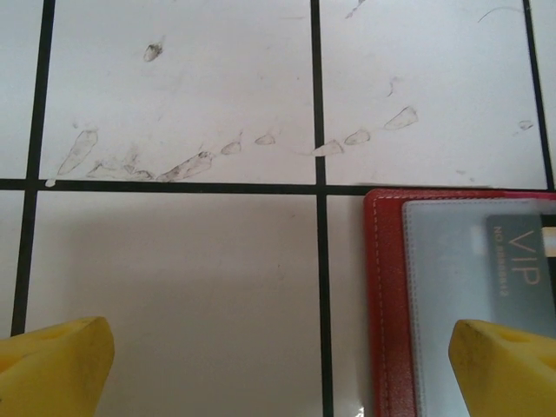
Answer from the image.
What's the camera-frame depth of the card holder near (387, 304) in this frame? 0.121 meters.
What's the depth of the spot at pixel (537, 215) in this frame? 0.130 meters.
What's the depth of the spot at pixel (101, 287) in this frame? 0.113 meters.
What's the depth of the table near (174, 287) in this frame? 0.116 meters.
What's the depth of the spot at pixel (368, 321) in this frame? 0.124 meters.
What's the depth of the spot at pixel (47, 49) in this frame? 0.122 meters.
